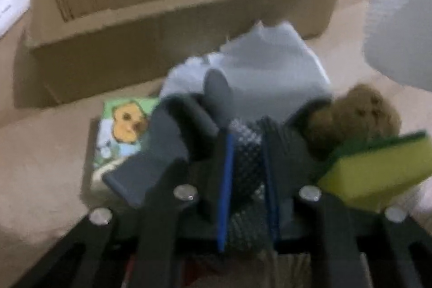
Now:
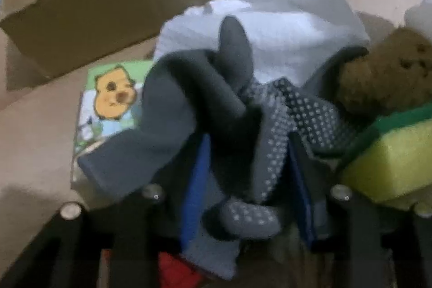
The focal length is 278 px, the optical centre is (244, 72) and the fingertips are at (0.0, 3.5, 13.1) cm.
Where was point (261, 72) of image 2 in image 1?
[245, 115]
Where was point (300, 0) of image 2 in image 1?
[280, 59]
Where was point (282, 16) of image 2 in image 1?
[265, 72]
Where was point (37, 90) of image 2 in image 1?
[46, 111]
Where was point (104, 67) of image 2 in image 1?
[119, 101]
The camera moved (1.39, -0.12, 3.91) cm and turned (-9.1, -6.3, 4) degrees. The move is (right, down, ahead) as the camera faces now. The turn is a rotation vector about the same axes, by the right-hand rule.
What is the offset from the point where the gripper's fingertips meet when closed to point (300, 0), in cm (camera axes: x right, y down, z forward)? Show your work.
In image 1: (280, 59)
Lens distortion: too large to triangulate
Depth ~ 16.2 cm
Right of the camera ~ 3.4 cm
Down from the camera ~ -4.4 cm
From the fingertips = (right, down, depth) - fingertips = (3.4, -4.4, 16.2) - (0.0, 3.5, 13.1) = (3.4, -7.9, 3.1) cm
Would closing now pinch that exact spot? no
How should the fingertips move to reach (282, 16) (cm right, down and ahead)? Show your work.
In image 1: (265, 72)
Lens distortion: too large to triangulate
Depth ~ 15.7 cm
Right of the camera = (x - centre x) * depth / focal length = (282 - 244) * 15.7 / 278 = 2.1 cm
Down from the camera = (y - centre y) * depth / focal length = (16 - 72) * 15.7 / 278 = -3.2 cm
From the fingertips = (right, down, depth) - fingertips = (2.1, -3.2, 15.7) - (0.0, 3.5, 13.1) = (2.1, -6.7, 2.6) cm
Would closing now pinch that exact spot? no
